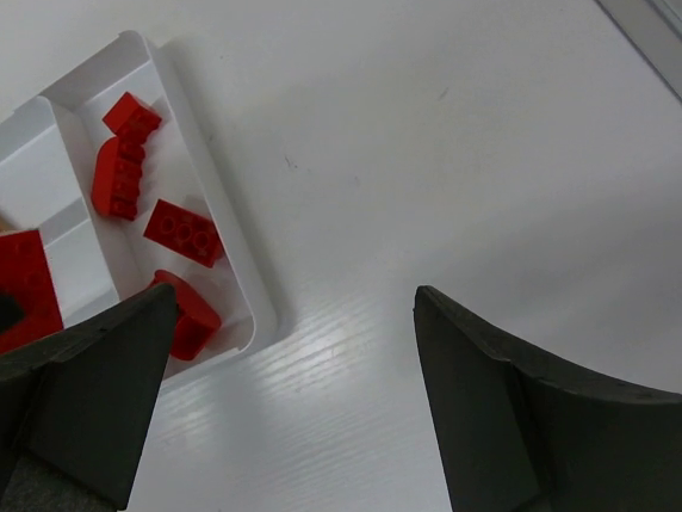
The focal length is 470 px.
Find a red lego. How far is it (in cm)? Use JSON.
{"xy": [177, 228], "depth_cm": 35.1}
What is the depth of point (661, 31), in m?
0.30
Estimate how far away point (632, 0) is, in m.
0.30
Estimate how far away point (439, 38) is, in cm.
33.5
